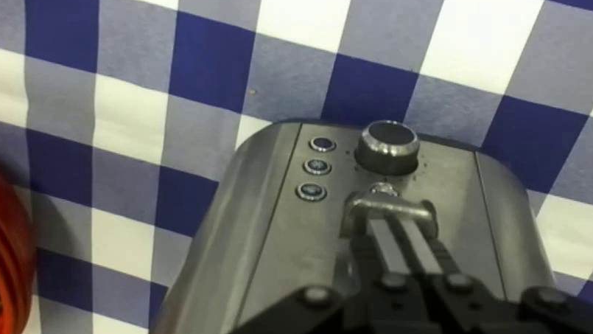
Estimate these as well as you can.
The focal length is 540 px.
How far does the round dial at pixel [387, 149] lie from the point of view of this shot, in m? 0.220 meters.
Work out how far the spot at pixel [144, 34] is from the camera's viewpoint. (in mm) 277 millimeters.
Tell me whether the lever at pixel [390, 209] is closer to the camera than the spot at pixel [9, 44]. Yes.
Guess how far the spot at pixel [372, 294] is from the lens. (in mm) 124 millimeters.
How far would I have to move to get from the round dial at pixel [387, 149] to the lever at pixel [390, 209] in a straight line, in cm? 4.2 centimeters.
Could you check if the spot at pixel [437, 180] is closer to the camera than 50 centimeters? Yes.
